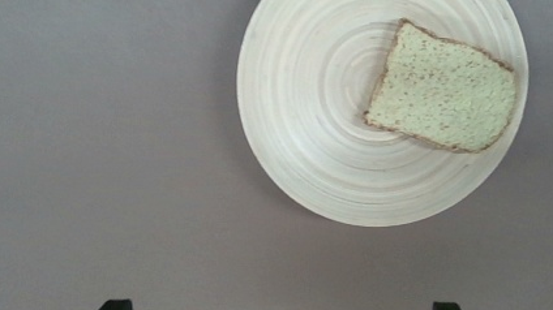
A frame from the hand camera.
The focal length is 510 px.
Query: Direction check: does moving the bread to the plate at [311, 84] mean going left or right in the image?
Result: left
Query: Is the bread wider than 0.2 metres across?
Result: no
